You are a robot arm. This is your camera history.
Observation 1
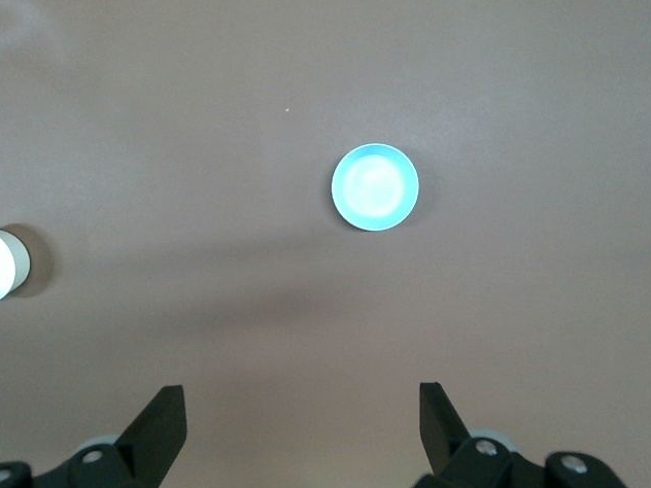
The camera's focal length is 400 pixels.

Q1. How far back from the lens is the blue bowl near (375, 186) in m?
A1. The depth is 0.589 meters.

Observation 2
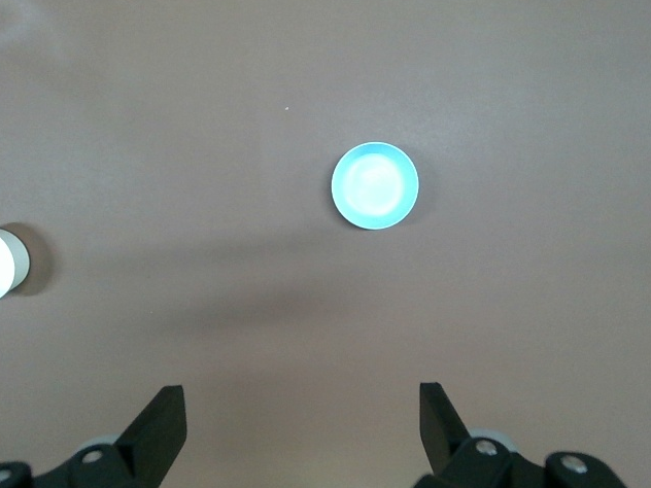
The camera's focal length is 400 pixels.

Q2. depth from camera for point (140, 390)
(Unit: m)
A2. 0.669 meters or so.

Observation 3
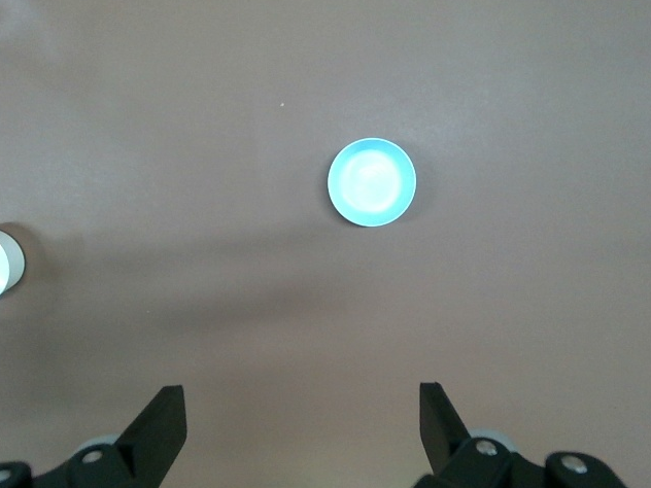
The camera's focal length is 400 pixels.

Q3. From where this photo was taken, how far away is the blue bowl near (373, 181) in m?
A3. Looks like 0.580 meters.

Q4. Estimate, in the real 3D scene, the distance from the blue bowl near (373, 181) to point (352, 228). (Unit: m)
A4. Around 0.075 meters.

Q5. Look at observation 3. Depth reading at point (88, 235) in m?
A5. 0.626 meters, roughly.

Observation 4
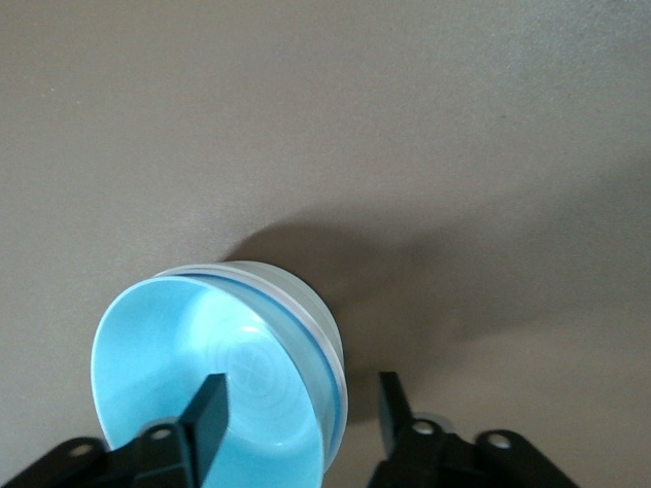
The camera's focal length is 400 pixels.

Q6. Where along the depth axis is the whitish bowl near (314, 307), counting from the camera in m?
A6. 0.188 meters from the camera.

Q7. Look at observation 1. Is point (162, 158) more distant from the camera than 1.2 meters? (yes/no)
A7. no

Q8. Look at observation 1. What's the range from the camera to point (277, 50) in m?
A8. 0.573 meters, roughly.

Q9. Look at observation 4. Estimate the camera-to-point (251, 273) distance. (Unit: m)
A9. I'd say 0.179 meters.

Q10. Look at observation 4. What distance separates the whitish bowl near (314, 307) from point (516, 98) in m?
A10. They're about 0.127 meters apart.

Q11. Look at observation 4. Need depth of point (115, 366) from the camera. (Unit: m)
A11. The depth is 0.184 meters.

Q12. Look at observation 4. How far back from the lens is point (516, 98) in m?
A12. That's 0.165 meters.

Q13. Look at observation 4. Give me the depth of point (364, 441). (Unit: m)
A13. Approximately 0.216 meters.

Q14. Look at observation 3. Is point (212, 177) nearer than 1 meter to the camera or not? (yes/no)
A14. yes

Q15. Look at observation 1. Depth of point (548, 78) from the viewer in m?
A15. 0.558 meters, roughly.

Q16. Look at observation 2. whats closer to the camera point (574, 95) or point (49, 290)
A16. It looks like point (574, 95) is nearer.

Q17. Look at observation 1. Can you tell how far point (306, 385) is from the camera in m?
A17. 0.652 meters.

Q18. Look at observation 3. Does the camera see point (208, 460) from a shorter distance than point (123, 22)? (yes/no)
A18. no

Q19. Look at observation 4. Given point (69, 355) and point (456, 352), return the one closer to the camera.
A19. The closer one is point (456, 352).

